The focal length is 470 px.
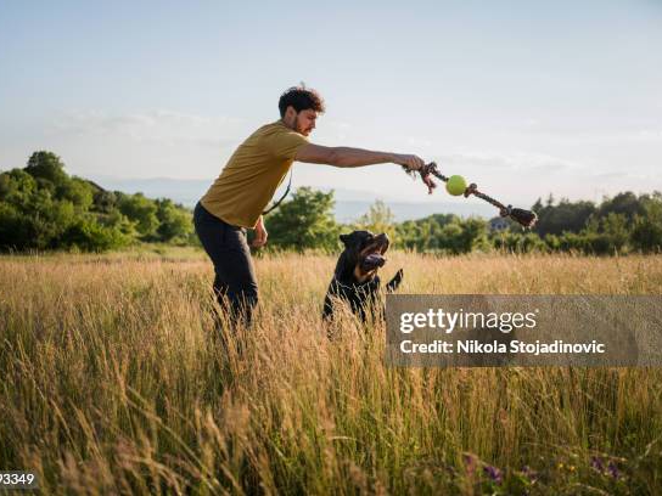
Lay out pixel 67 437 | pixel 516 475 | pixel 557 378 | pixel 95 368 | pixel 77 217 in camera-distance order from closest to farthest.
pixel 516 475 → pixel 67 437 → pixel 557 378 → pixel 95 368 → pixel 77 217

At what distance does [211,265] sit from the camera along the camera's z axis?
28.1 ft

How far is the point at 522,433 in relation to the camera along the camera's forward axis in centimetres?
231

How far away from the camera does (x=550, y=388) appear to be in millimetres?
2609

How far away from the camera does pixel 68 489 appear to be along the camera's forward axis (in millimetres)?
1834

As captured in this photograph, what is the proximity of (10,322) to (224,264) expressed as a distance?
7.00ft

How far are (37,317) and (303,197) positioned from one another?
15.2 m

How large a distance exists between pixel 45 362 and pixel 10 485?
4.02 feet

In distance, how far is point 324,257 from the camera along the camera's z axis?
999 cm

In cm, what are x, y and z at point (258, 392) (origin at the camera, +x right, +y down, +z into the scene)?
(-37, 74, 238)

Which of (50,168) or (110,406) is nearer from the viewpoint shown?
(110,406)

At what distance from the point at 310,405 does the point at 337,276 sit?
6.03 feet

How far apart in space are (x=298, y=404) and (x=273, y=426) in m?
0.27

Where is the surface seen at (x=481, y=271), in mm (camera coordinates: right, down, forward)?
(2082, 329, 6534)

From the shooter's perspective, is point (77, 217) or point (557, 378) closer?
point (557, 378)

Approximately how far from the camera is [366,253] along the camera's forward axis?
3876 mm

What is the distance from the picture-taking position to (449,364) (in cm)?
270

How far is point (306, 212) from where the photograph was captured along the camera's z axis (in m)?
19.0

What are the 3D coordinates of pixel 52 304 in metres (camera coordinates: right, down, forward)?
(-2.70, 0.55, 4.46)

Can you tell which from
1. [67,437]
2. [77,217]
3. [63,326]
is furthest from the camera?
[77,217]

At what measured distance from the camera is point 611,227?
20.7 meters

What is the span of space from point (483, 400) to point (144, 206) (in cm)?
5261

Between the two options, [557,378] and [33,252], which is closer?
[557,378]
